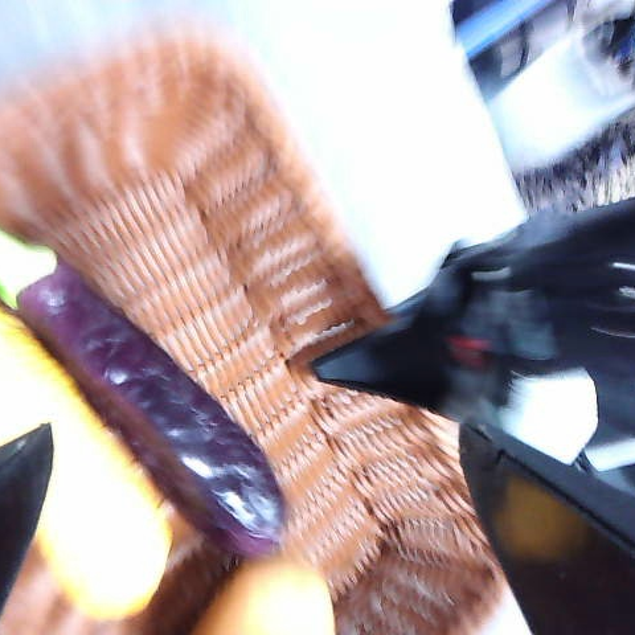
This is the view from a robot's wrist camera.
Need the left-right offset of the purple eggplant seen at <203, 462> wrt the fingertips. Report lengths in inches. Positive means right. -0.9
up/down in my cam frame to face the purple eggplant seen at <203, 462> down
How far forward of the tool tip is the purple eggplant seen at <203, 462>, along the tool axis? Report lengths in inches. 3.4
